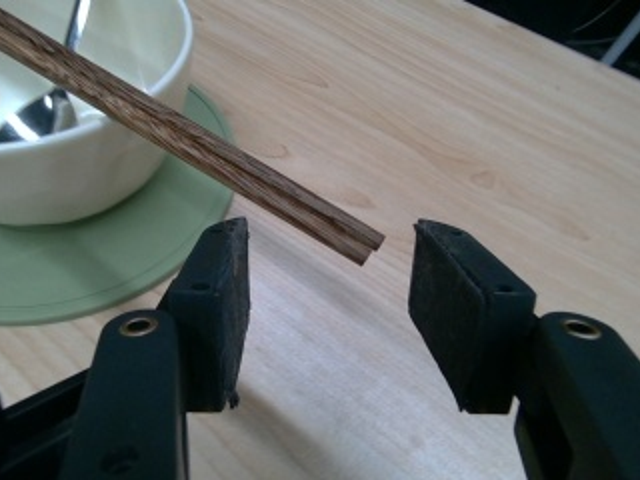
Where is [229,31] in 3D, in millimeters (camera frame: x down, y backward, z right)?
(-134, -274, -58)

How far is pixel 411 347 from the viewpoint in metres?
0.17

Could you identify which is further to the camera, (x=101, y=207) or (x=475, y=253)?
(x=101, y=207)

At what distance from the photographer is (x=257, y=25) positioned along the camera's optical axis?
28.3cm

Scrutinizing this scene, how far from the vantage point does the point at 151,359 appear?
6.2 cm

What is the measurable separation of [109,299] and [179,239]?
3.6 cm

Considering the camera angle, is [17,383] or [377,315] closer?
[17,383]

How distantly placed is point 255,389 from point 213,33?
223 mm

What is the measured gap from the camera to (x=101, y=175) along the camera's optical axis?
13.7cm

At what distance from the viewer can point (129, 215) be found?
0.588 feet

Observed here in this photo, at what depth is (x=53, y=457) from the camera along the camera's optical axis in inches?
2.32

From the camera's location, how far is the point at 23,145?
0.360ft

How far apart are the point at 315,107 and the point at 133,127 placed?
5.78 inches

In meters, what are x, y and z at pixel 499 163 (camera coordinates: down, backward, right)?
(-0.043, -0.245, 0.098)

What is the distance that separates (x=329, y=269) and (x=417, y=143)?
100mm

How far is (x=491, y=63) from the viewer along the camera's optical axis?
0.992 ft

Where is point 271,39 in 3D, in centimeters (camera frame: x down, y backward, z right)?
(-12.9, -27.7, -3.2)

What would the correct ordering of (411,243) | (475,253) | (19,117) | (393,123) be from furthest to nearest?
(393,123)
(411,243)
(19,117)
(475,253)

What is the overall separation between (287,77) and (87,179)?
0.15 meters

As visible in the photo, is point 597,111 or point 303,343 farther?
point 597,111

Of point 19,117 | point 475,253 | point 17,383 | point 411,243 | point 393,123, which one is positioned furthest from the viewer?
point 393,123

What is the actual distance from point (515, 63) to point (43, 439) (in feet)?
1.11

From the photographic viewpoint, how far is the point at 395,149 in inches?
9.35
